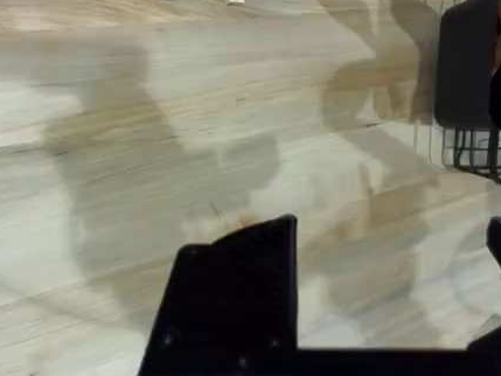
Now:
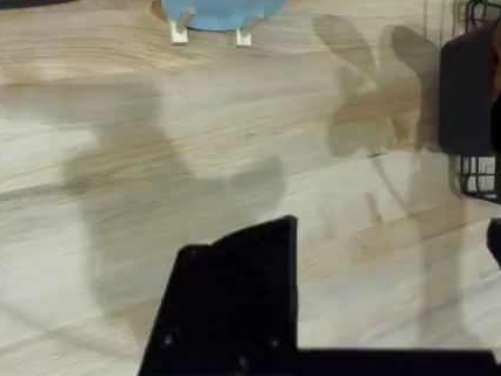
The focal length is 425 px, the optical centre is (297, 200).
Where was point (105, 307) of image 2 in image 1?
[89, 274]
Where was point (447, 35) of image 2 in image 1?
[449, 1]
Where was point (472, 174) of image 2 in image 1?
[466, 148]
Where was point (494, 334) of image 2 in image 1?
[480, 308]
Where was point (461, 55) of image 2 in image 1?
[463, 23]
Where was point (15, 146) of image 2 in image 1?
out of view
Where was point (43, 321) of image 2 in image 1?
[23, 286]
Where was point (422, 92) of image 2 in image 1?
[419, 61]
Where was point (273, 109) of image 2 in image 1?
[266, 72]
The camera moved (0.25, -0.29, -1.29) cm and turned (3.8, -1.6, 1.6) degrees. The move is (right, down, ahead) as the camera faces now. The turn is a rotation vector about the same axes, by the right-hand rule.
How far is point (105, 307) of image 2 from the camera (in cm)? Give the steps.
In image 1: (89, 274)
Lens distortion: small
Corrected for the turn = (89, 274) rotated by (-3.8, 1.6, -1.6) degrees = (103, 308)
Parallax in x = 103 − 105 = -2 px, too small to triangulate
Depth by eye ≈ 43.1 cm
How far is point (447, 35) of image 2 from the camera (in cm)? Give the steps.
In image 1: (449, 1)
Lens distortion: small
Corrected for the turn = (449, 1) rotated by (-3.8, 1.6, -1.6) degrees = (453, 28)
Parallax in y = 28 − 35 = -7 px, too small to triangulate
Depth by eye ≈ 60.4 cm
